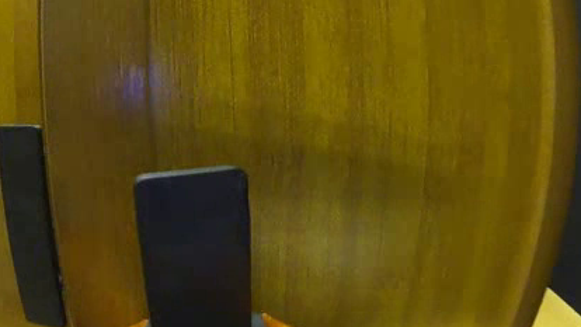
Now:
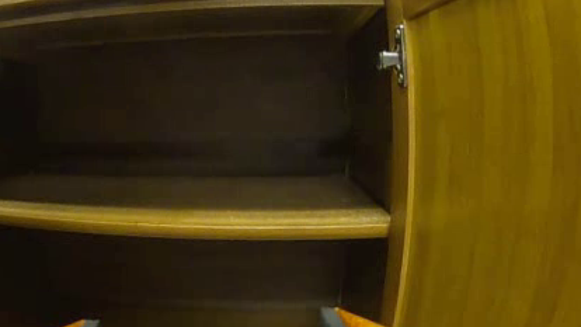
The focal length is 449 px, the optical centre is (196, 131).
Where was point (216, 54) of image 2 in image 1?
out of view
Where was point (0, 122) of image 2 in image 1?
out of view
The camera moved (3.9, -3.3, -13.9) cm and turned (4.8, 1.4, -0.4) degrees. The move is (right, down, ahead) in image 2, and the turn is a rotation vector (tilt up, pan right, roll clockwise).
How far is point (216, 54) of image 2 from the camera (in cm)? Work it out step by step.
In image 1: out of view, so can't triangulate
Estimated depth ≈ 77.4 cm
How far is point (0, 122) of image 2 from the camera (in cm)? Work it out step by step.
In image 1: out of view, so can't triangulate
Estimated depth ≈ 70.2 cm
